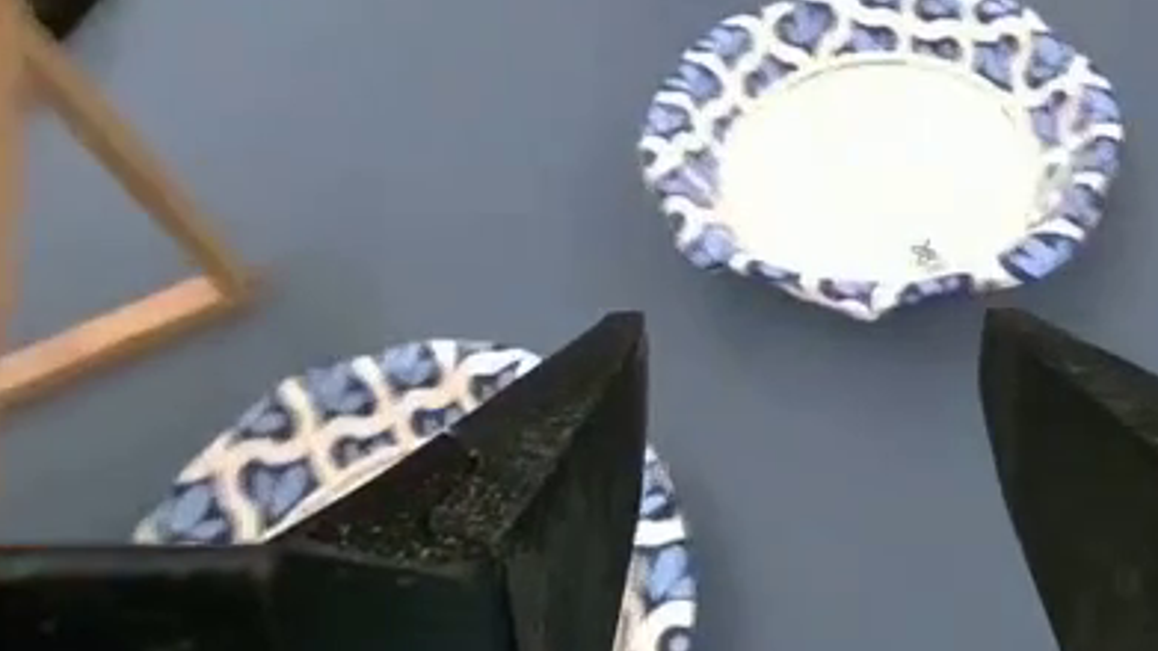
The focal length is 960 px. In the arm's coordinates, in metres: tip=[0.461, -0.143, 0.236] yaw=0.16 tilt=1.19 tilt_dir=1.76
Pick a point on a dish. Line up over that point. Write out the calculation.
Dish: at (884, 134)
Going straight down, the gripper lands: below the image
Gap right in the image ≈ 0.043 m
Gap up in the image ≈ 0.265 m
Image right, in the arm's axes = (cos(yaw), sin(yaw)) = (cos(0.16), sin(0.16)) = (0.987, 0.159)
Image up, in the arm's axes = (-sin(yaw), cos(yaw)) = (-0.159, 0.987)
Move = gap right · image right + gap up · image up = 0.043 · (0.987, 0.159) + 0.265 · (-0.159, 0.987) = (0.000, 0.268) m
Target = tip + move = (0.461, -0.143) + (0.000, 0.268) = (0.461, 0.125) m
Distance to move = √(0.000² + 0.268²) = 0.268 m
Lined up already (within 0.02 m)? 0.268 ≥ 0.02, so no
